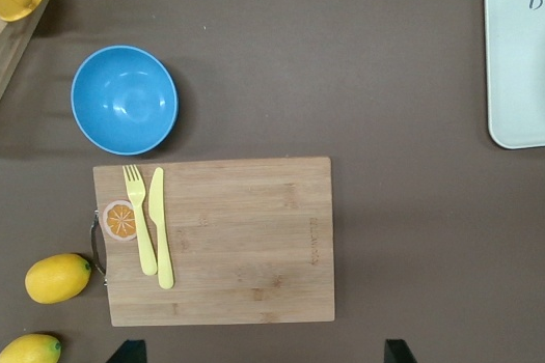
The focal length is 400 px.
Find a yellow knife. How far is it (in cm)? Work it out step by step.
Location: (156, 201)
Edge pixels: (154, 173), (165, 288)
Apparent size = √((165 - 154)² + (288 - 173)²) = 116 px
Real size ≈ 16.5 cm
Depth = focal length × real size / apparent size = 400 × 16.5 / 116 = 56.9 cm
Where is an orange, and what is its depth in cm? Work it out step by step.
Location: (118, 223)
Edge pixels: (118, 200), (118, 240)
Apparent size = 240 - 200 = 40 px
Real size ≈ 5.6 cm
Depth = focal length × real size / apparent size = 400 × 5.6 / 40 = 56.0 cm
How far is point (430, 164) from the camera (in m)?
0.555
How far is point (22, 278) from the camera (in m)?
0.592
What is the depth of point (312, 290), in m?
0.572
